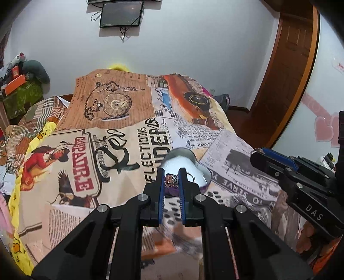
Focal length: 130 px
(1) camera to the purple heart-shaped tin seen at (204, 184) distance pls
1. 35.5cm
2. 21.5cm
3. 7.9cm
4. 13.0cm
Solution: 2.
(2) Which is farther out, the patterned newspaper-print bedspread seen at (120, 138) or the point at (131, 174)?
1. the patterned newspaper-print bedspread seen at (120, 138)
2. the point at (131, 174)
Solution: 1.
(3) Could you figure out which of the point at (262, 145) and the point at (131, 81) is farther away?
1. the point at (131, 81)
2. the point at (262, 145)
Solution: 2.
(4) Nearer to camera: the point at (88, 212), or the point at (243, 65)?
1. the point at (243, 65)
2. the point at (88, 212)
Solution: 2.
